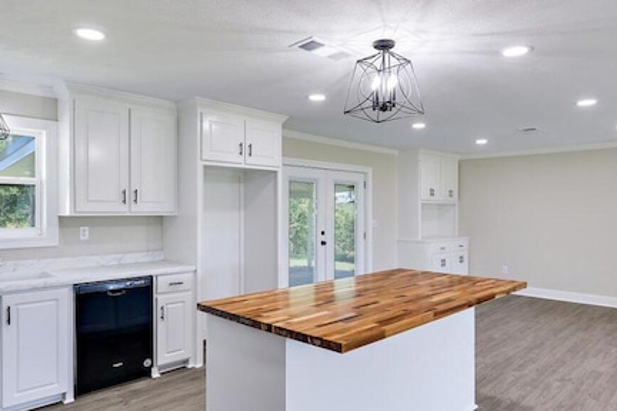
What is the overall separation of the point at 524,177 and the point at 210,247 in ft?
17.0

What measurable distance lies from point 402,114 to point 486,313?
10.5 feet

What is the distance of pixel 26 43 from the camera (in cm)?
264

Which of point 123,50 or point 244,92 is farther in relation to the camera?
point 244,92

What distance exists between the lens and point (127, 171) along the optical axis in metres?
3.75

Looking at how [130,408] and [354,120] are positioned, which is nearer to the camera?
[130,408]

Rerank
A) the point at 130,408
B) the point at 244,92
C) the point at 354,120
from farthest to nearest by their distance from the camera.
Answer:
the point at 354,120, the point at 244,92, the point at 130,408

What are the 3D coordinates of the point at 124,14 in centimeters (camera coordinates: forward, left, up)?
(226, 92, 96)

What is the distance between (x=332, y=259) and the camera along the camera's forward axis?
603cm

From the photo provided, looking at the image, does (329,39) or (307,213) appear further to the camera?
(307,213)

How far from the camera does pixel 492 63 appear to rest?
2951mm

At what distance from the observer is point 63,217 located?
3.69 m

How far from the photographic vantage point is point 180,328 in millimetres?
3800

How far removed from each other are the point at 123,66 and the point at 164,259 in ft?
6.19

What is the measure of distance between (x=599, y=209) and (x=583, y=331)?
2.17 meters

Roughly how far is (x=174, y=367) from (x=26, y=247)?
1550 millimetres

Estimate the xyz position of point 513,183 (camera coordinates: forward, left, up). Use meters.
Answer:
(7.25, -3.32, 0.35)

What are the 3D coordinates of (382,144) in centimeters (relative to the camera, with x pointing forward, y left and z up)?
(655, -108, 88)

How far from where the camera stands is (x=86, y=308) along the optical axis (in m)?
3.27

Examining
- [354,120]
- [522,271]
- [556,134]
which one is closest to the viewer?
[354,120]

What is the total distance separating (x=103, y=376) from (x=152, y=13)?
105 inches

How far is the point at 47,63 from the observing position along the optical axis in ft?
9.76

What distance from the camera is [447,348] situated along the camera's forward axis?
9.47ft
